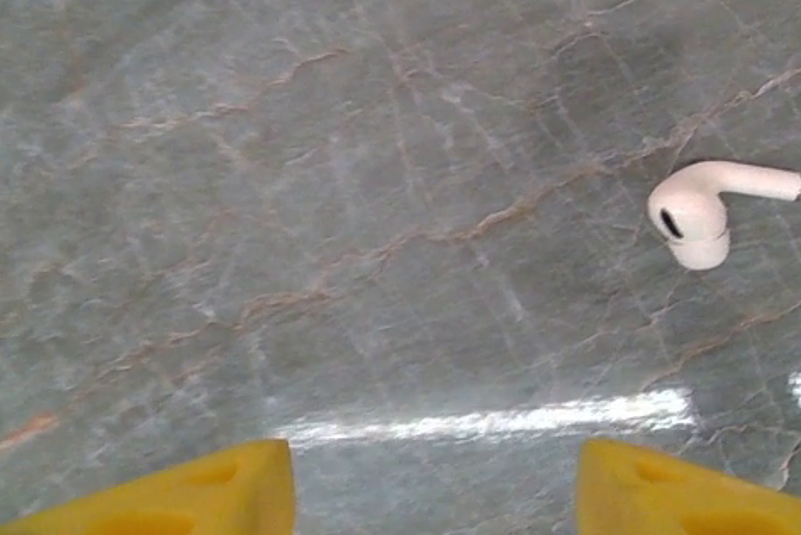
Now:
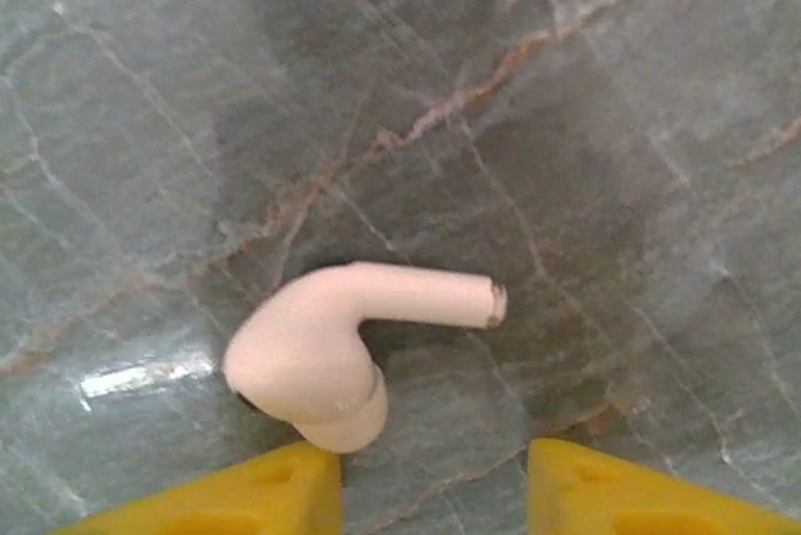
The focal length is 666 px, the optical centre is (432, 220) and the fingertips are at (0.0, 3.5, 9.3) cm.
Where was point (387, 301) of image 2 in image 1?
[737, 180]
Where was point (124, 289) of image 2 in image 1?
[583, 172]
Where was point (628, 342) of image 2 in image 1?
out of view
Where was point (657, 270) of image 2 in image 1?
out of view
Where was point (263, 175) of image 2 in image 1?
[673, 112]
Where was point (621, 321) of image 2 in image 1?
out of view
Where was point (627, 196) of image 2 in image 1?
out of view
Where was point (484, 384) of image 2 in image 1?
[784, 250]
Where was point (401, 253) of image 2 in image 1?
[743, 159]
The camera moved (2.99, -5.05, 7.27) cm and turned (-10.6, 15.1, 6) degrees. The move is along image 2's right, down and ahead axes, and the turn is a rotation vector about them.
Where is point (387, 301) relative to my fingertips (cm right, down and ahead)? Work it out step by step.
Match in image 1: (737, 180)
Lens distortion: small
Corrected for the turn = (737, 180) rotated by (10.6, -15.1, -6) degrees = (538, 40)
Parallax in y = 40 - 301 = -261 px
Pixels from centre = 40 - 220 = -180 px
Depth = (focal length × move down - pixels from centre × move ahead) / parallax = (666 × (-5.05) - (-180) × 7.27) / (-261) = (-3363.3 - (-1308.6)) / (-261) = -2054.7 / (-261) = 7.9 cm
Right of the camera = (x - centre x) × depth / focal length = (387 - 432) × 7.9 / 666 = -0.5 cm
Down from the camera = (y - centre y) × depth / focal length = (301 - 220) × 7.9 / 666 = 1.0 cm
From the fingertips = (right, down, depth) - fingertips = (-0.5, 1.0, 7.9) - (0.0, 3.5, 9.3) = (-0.5, -2.5, -1.4) cm
Between the fingers? no
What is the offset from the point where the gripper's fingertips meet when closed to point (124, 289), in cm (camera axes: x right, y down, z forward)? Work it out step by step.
Match in image 1: (583, 172)
Lens distortion: small
Corrected for the turn = (583, 172) rotated by (10.6, -15.1, -6) degrees = (394, 41)
Parallax in x = 394 - 124 = 270 px
Pixels from centre = 394 - 432 = -38 px
Depth = (focal length × move right - pixels from centre × move ahead) / parallax = (666 × 2.99 - (-38) × 7.27) / 270 = (1991.34 - (-276.26)) / 270 = 2267.6 / 270 = 8.4 cm
Right of the camera = (x - centre x) × depth / focal length = (124 - 432) × 8.4 / 666 = -3.9 cm
Down from the camera = (y - centre y) × depth / focal length = (289 - 220) × 8.4 / 666 = 0.9 cm
From the fingertips = (right, down, depth) - fingertips = (-3.9, 0.9, 8.4) - (0.0, 3.5, 9.3) = (-3.9, -2.6, -0.9) cm
Between the fingers? no
